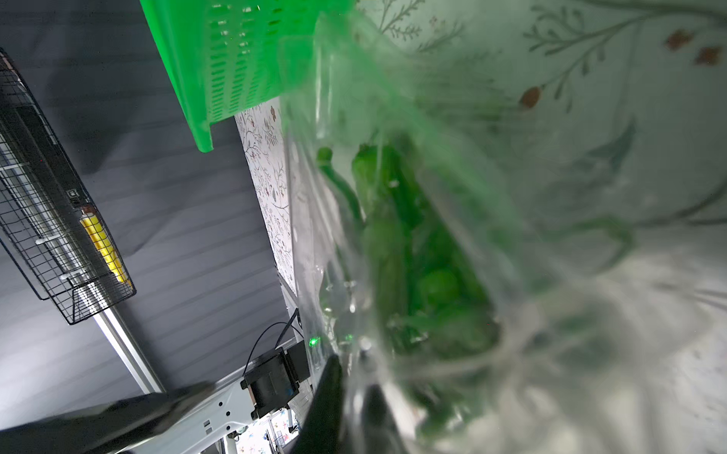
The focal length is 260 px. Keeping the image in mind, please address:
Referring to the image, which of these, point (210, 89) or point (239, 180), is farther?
point (239, 180)

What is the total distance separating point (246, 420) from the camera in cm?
39.9

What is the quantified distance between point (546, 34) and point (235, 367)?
91.7cm

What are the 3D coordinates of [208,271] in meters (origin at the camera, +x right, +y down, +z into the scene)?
(-0.391, 0.104, 0.631)

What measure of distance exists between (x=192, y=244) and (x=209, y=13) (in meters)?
0.625

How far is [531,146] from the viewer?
3.77 inches

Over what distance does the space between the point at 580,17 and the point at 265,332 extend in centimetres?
85.9

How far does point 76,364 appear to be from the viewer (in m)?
0.533

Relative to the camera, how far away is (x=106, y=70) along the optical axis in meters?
0.438

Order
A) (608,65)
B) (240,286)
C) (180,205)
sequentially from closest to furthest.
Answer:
(608,65) < (180,205) < (240,286)

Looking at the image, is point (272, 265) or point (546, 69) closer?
point (546, 69)

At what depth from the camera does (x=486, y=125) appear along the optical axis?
104 mm

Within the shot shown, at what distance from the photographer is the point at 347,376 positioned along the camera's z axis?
78mm

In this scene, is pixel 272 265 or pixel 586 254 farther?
pixel 272 265

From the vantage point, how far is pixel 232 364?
2.443 ft

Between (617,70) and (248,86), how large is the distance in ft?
0.565

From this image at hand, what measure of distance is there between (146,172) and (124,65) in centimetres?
18.4

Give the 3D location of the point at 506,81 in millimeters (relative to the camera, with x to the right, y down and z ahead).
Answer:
(52, -50, 95)

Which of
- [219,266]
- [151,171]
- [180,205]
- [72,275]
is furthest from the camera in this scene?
[219,266]

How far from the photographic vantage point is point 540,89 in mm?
88

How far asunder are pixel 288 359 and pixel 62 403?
1.787 ft

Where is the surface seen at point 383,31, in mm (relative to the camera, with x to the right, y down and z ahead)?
(10, -95, 133)

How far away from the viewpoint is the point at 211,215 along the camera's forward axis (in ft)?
1.960
